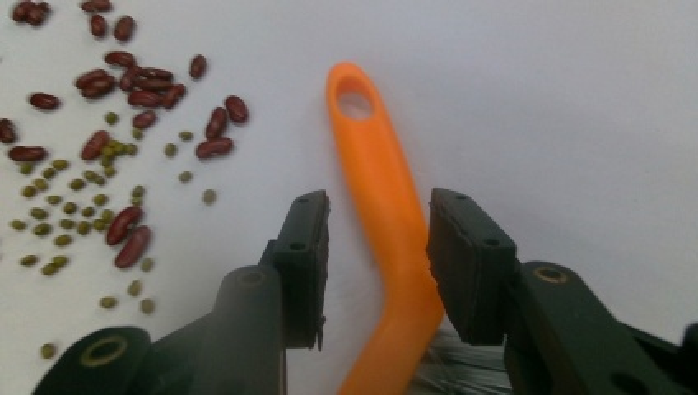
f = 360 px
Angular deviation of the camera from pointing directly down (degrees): 25
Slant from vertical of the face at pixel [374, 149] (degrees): 79
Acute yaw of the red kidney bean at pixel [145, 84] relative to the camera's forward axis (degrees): 83
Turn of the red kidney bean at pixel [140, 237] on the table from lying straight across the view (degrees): 66
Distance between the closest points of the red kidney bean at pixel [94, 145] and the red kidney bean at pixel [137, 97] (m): 0.018
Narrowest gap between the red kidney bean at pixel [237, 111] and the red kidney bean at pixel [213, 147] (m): 0.010
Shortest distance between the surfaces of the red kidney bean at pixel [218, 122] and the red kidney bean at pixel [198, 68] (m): 0.026
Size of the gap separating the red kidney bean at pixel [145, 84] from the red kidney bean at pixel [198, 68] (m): 0.010
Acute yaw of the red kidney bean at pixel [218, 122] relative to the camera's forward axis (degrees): 16
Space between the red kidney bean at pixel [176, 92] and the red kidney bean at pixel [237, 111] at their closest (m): 0.023
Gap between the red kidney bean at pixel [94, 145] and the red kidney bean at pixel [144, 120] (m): 0.010
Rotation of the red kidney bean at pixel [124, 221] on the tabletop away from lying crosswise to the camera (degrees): 65
